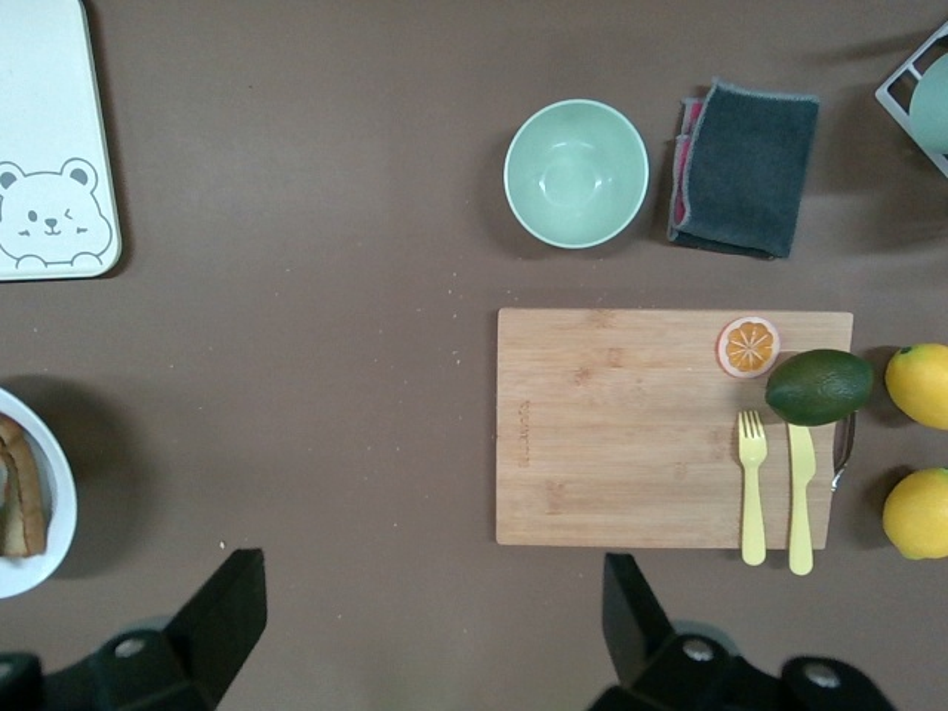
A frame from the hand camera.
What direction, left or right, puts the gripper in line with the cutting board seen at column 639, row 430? Right
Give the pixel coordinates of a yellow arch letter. I can't find the yellow arch letter in this picture.
